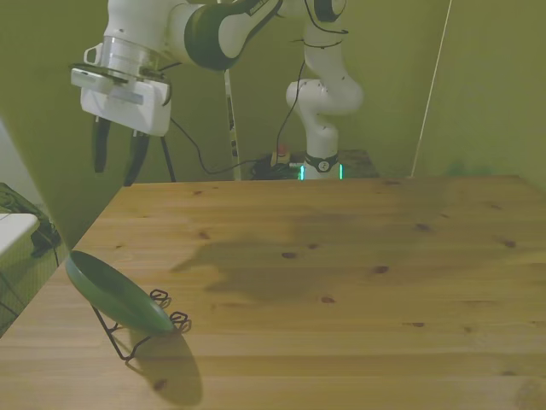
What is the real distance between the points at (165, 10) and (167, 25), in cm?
3.0
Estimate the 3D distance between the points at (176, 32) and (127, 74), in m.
0.107
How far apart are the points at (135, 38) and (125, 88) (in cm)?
7.5
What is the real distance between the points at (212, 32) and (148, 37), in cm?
10.0
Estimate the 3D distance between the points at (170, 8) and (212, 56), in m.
0.115
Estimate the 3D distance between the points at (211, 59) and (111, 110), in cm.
18.6
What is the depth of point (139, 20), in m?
0.498
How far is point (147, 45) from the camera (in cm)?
51.5
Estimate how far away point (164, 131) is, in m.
0.530
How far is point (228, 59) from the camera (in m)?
0.542
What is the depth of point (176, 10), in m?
0.545
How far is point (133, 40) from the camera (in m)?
0.502
